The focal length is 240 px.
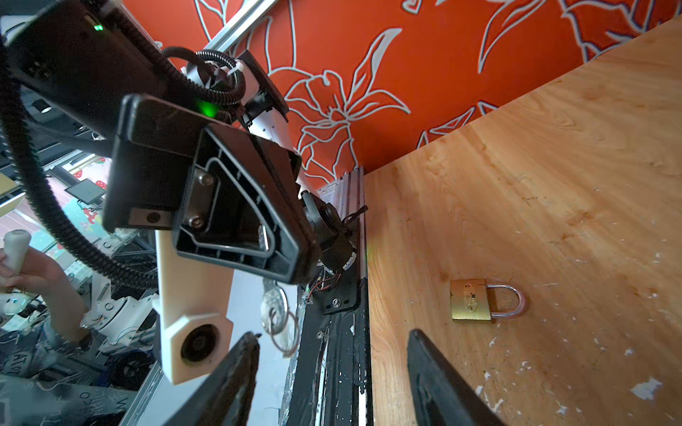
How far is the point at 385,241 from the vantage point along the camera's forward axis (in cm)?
43.6

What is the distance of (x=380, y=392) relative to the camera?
27.6 centimetres

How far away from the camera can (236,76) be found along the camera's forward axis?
0.238 m

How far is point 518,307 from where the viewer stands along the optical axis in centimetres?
25.7

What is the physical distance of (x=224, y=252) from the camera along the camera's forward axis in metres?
0.112

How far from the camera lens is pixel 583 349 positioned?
0.213 m

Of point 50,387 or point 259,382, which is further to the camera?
point 50,387

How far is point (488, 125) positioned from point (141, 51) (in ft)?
1.879

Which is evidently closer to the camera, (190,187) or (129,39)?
(190,187)

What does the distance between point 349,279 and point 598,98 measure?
0.498m

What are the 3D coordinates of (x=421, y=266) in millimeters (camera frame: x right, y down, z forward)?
(134, 87, 360)

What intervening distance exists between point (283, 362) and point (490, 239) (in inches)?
13.86

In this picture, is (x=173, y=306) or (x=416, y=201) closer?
(x=173, y=306)

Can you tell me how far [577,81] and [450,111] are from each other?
22.0 cm

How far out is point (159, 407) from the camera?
1.518 ft

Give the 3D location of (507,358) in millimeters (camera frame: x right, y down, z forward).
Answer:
(173, 142, 237)

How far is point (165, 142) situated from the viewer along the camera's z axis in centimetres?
11.0
